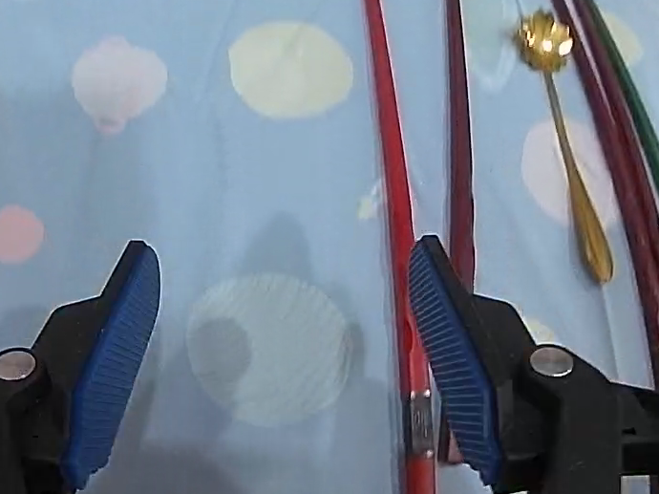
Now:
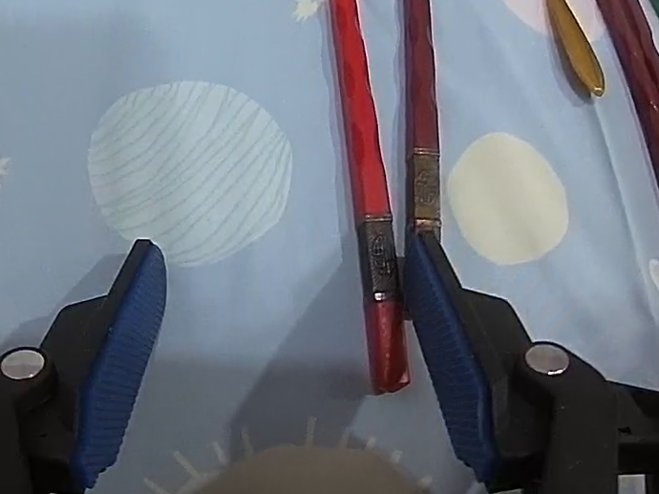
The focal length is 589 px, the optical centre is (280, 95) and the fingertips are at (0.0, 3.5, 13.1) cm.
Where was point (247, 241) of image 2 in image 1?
[315, 409]
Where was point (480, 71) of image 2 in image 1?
[511, 260]
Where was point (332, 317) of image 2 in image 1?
[380, 468]
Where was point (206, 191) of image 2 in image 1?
[283, 367]
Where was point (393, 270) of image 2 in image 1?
[430, 434]
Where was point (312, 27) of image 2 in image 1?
[372, 226]
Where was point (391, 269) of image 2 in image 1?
[428, 434]
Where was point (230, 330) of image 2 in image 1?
[299, 478]
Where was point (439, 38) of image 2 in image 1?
[479, 235]
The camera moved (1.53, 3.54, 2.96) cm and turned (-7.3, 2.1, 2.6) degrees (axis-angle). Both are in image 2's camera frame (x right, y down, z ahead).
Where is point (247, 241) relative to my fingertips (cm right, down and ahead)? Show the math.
In image 1: (315, 409)
Lens distortion: too large to triangulate
Depth ≈ 12.9 cm
Right of the camera = (x − centre x) × depth / focal length = (247 − 280) × 12.9 / 589 = -0.7 cm
Down from the camera = (y − centre y) × depth / focal length = (241 − 95) × 12.9 / 589 = 3.2 cm
From the fingertips = (right, down, depth) − fingertips = (-0.7, 3.2, 12.9) − (0.0, 3.5, 13.1) = (-0.7, -0.3, -0.2) cm
If I closed now, would that point be between the fingertips? yes
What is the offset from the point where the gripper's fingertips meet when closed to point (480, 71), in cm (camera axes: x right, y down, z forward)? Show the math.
In image 1: (511, 260)
Lens distortion: too large to triangulate
Depth ≈ 15.8 cm
Right of the camera ≈ 5.6 cm
Down from the camera ≈ -0.7 cm
From the fingertips = (right, down, depth) − fingertips = (5.6, -0.7, 15.8) − (0.0, 3.5, 13.1) = (5.6, -4.2, 2.7) cm
If I closed now, would that point be between the fingertips? no
